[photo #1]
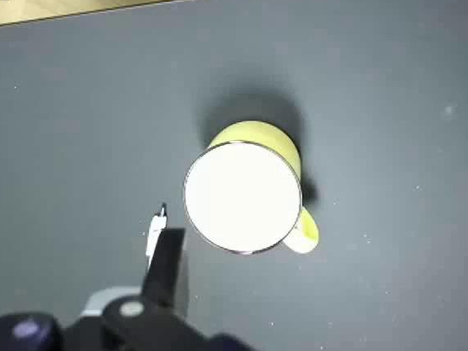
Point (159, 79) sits 0.54 metres from the camera.
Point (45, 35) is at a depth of 0.54 metres.
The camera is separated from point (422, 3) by 0.48 metres.
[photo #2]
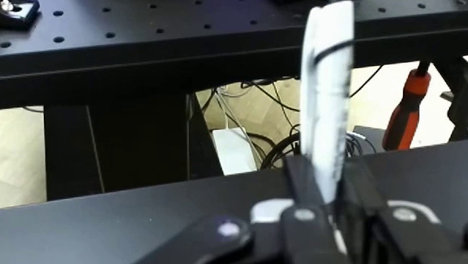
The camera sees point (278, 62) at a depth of 0.35 metres.
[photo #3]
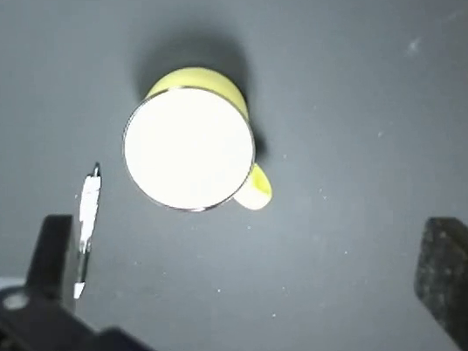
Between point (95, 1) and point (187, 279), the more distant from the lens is point (187, 279).
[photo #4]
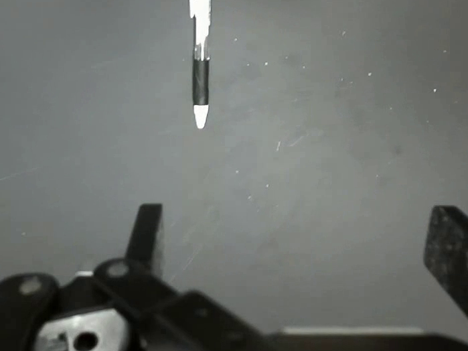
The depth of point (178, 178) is 0.41 metres.
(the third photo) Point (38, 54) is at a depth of 0.52 metres.
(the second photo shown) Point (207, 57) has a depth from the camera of 0.34 metres.
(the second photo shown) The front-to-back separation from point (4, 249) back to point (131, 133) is 0.15 metres.
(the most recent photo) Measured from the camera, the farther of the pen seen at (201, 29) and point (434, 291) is point (434, 291).
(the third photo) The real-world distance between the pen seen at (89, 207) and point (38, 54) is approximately 0.14 metres.
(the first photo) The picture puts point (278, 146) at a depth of 0.49 metres.
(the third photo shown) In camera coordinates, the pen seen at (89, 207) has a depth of 0.57 metres.
